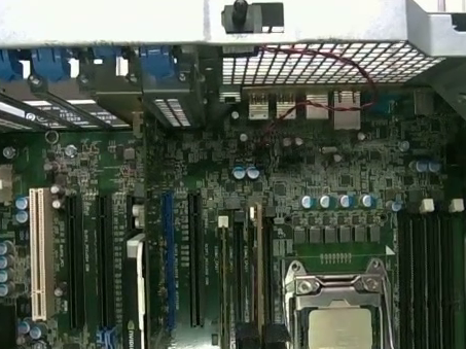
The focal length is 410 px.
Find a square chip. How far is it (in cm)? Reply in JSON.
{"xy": [344, 335], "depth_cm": 27.3}
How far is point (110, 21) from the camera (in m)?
0.127
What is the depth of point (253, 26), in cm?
13.0
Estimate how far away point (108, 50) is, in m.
0.161
